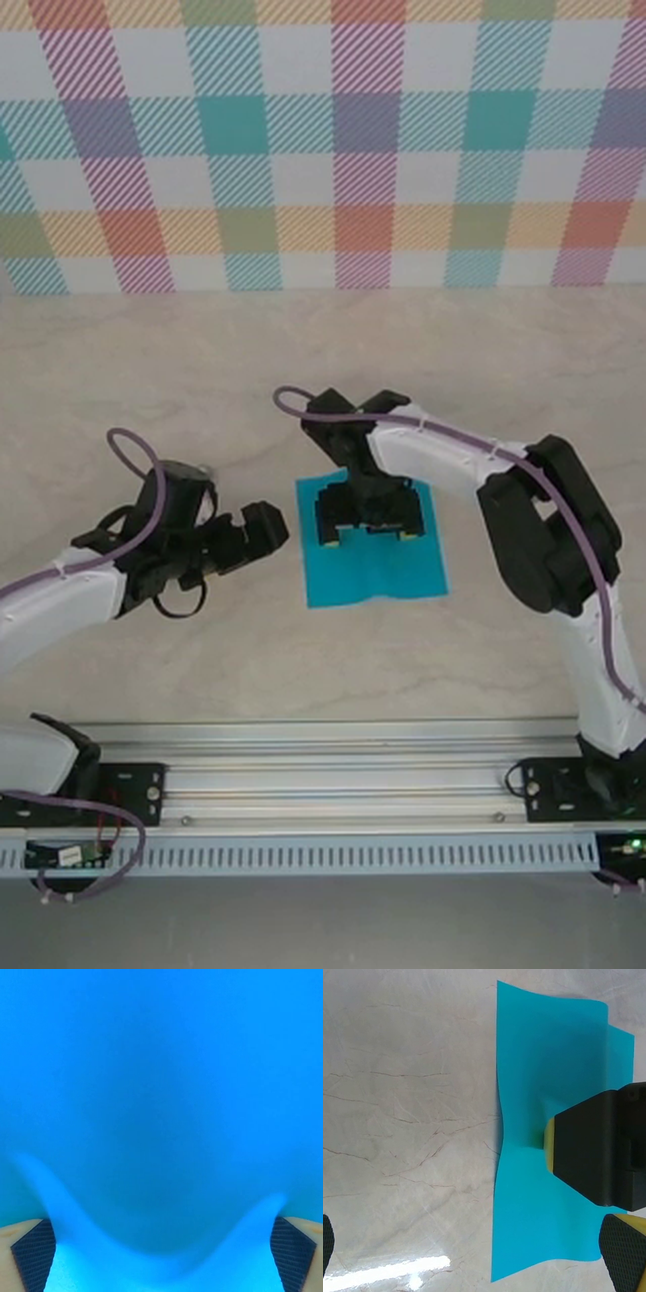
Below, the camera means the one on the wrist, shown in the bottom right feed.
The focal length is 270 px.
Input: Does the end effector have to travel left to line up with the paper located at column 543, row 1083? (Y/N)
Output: N
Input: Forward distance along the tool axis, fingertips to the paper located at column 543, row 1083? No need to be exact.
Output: About 13 centimetres
